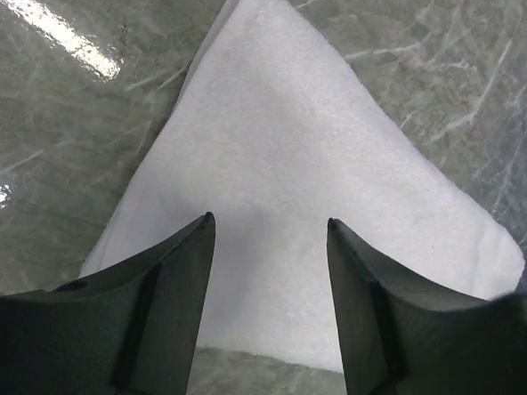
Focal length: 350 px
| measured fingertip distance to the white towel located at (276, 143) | 6.7 cm. |
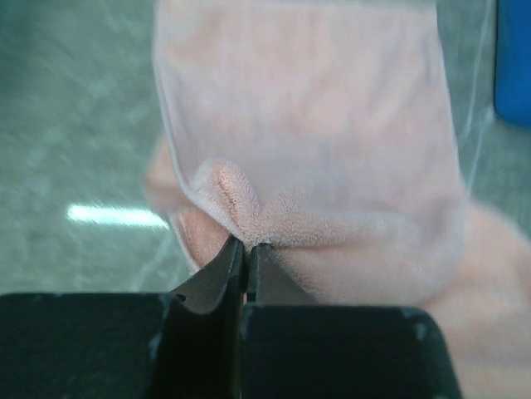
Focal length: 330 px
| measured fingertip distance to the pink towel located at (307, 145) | 22.0 cm. |
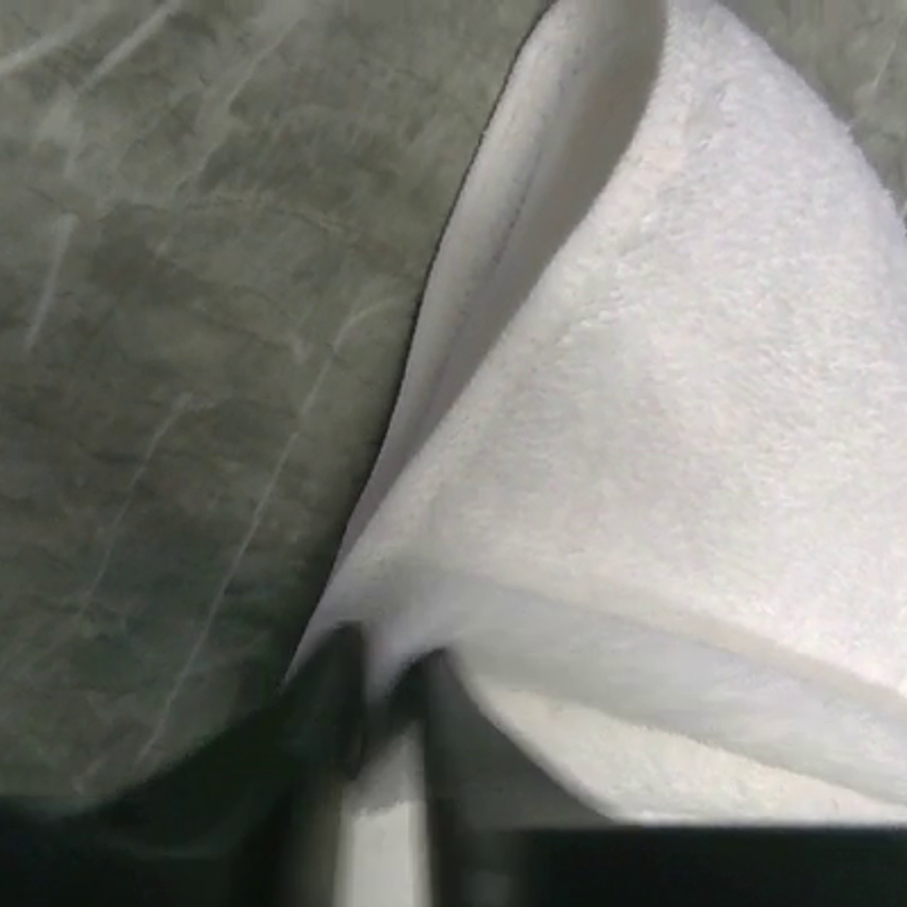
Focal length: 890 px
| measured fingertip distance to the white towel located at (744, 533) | 9.0 cm. |
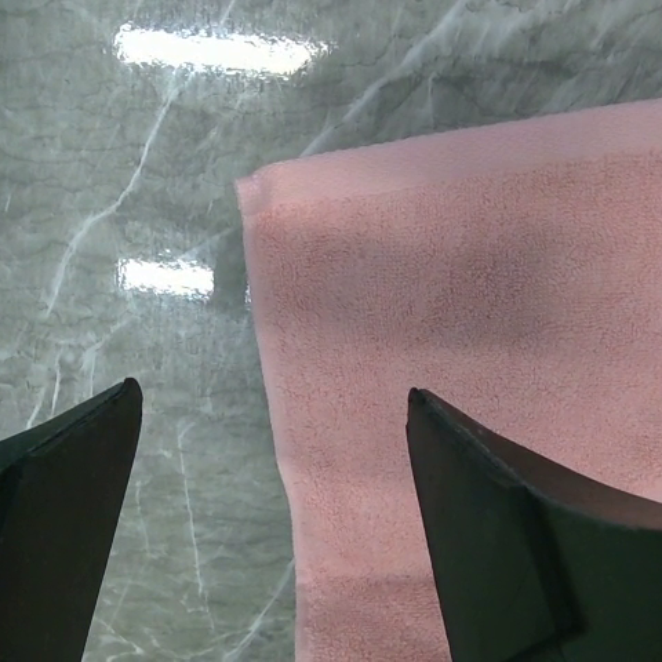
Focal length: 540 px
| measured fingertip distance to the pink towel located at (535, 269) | 10.2 cm. |
